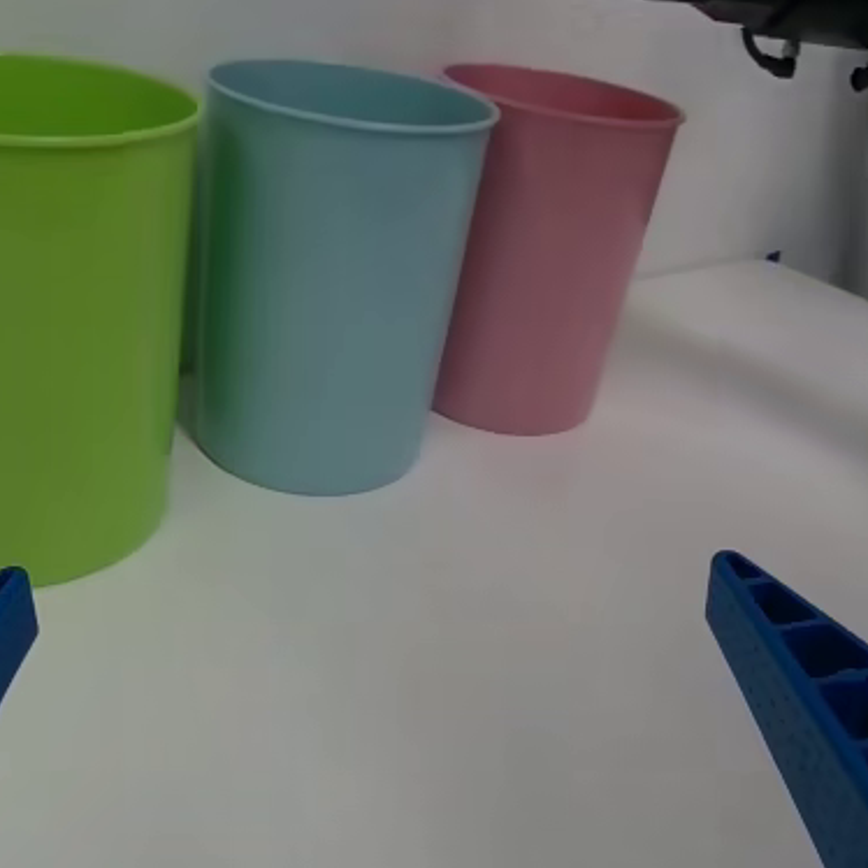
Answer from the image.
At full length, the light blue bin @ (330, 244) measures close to 26.1 cm.
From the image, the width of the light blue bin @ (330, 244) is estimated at 14.1 cm.
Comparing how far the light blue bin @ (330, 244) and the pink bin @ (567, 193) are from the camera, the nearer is the light blue bin.
